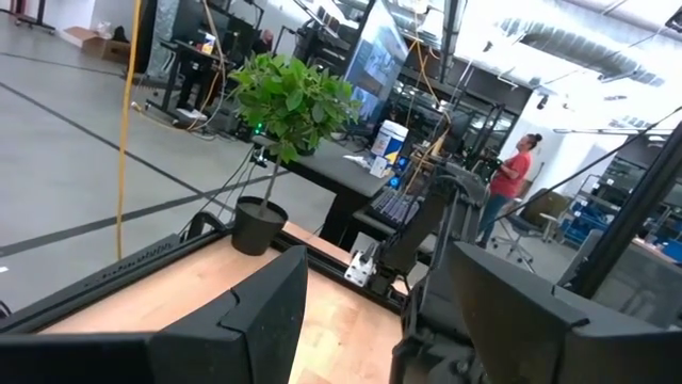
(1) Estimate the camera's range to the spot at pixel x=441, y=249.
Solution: 0.42 meters
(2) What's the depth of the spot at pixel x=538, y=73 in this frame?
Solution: 4.88 meters
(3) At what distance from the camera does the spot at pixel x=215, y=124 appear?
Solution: 4.98 meters
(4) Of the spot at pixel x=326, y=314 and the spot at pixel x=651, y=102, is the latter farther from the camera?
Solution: yes
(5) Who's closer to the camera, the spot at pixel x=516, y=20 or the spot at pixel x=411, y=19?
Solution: the spot at pixel x=516, y=20
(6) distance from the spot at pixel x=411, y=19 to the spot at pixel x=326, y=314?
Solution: 5.17 meters
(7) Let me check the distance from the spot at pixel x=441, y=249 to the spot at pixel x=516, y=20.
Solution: 4.59 meters
